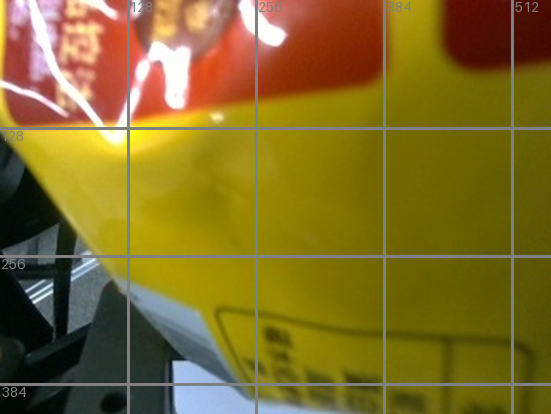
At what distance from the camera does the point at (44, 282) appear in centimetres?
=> Depth: 118.3 centimeters.
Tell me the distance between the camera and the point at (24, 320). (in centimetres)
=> Depth: 31.0 centimeters.
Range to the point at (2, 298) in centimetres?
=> 28.0 centimeters, roughly.
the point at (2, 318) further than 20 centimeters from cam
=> yes
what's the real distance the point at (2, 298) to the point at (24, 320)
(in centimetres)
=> Straight line: 4.0 centimeters.
